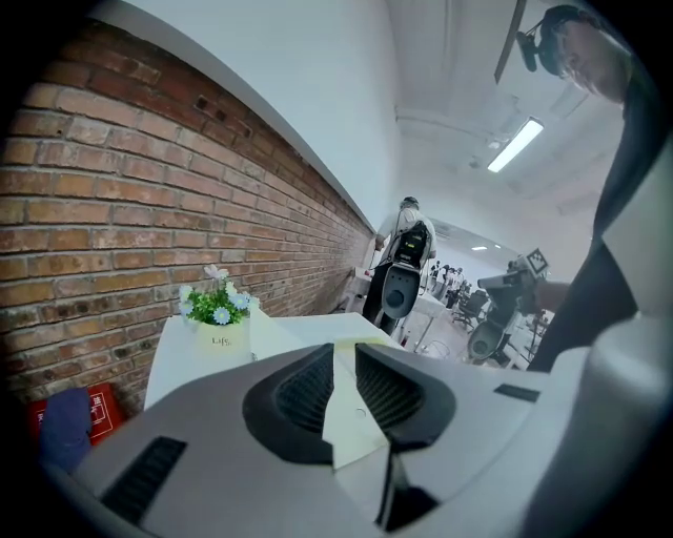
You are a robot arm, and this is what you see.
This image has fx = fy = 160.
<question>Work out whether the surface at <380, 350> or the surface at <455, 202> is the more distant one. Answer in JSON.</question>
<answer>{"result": "surface at <455, 202>"}</answer>
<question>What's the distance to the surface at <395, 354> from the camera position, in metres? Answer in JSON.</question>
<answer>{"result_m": 0.09}</answer>
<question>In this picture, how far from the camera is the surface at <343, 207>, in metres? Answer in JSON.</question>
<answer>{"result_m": 1.41}</answer>
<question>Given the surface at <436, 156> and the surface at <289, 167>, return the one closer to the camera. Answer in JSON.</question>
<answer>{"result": "surface at <289, 167>"}</answer>
